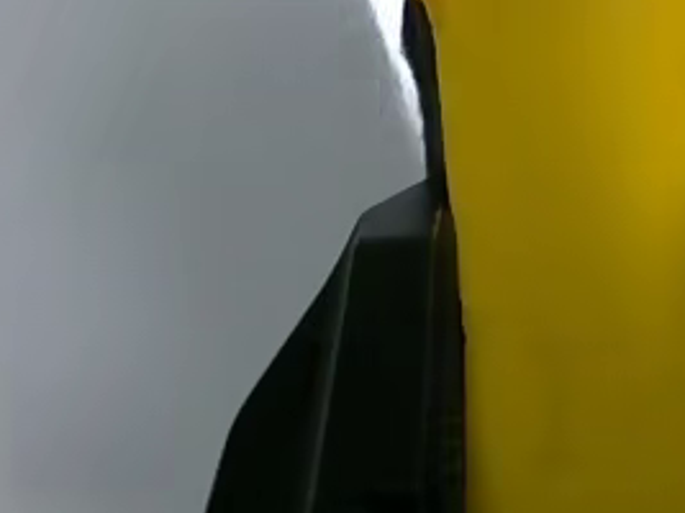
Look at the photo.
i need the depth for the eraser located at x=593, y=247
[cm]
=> It's roughly 8.5 centimeters from the lens.
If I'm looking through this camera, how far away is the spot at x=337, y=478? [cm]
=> The depth is 6.6 centimeters.
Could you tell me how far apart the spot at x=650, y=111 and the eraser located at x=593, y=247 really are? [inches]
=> Somewhere around 0.5 inches.
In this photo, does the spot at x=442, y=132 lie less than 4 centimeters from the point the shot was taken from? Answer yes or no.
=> No
